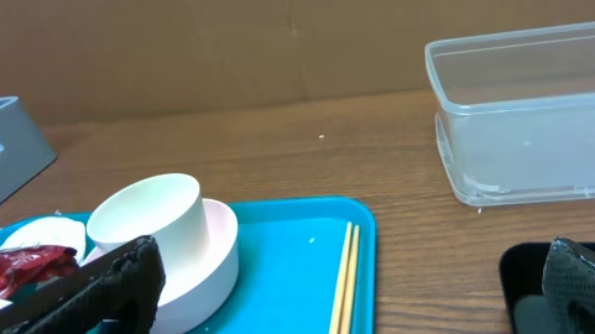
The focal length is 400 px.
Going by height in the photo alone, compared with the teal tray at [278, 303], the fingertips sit higher.
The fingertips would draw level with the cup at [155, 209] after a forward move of 15.6 cm.
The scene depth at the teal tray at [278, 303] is 30.4 cm.
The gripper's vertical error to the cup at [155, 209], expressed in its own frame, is 11.1 cm down.
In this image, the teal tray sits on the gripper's left.
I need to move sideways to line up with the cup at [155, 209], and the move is 14.0 cm to the left.
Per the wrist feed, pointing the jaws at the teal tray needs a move down.
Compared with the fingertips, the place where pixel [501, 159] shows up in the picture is higher.
